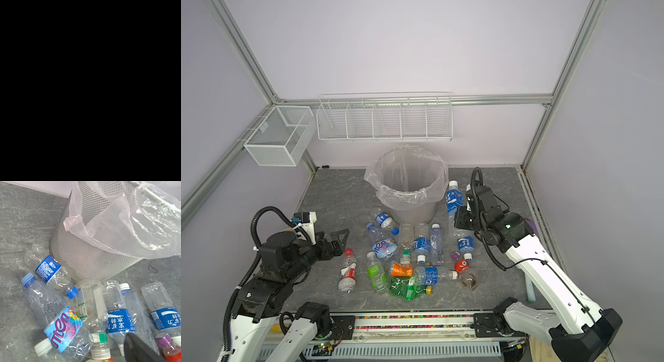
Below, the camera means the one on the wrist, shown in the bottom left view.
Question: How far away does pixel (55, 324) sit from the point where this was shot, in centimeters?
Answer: approx. 29.8 cm

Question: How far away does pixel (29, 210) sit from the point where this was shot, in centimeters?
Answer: approx. 47.1 cm

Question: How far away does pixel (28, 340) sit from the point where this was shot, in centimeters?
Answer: approx. 30.3 cm

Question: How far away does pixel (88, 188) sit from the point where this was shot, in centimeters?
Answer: approx. 23.6 cm

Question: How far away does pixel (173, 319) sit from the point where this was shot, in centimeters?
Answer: approx. 49.7 cm

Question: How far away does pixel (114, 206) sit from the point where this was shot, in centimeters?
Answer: approx. 22.2 cm

